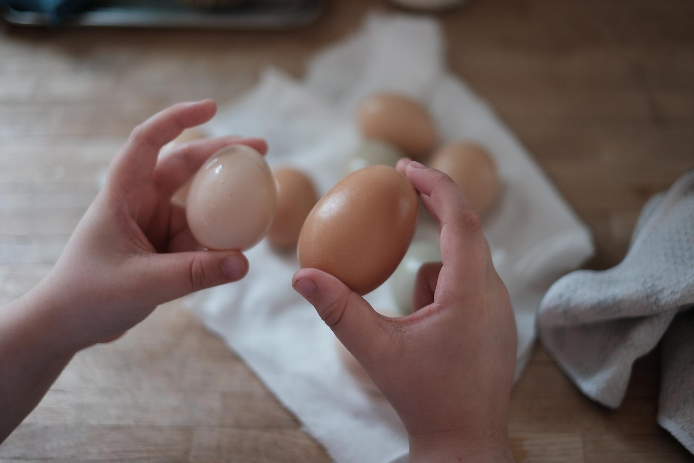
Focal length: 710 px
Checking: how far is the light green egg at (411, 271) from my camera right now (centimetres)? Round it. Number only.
47

